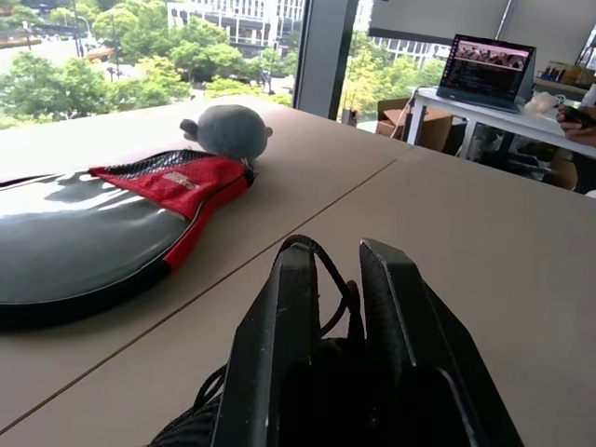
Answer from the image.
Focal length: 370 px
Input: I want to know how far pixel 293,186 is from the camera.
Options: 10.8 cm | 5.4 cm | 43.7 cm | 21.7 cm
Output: 43.7 cm
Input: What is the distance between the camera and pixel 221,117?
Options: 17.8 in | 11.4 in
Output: 17.8 in
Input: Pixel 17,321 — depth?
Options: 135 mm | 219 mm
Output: 219 mm
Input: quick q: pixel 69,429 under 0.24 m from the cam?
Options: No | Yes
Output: Yes
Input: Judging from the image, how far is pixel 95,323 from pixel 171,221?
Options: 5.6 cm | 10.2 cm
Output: 10.2 cm
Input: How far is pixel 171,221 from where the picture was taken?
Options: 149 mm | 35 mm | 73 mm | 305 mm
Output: 305 mm
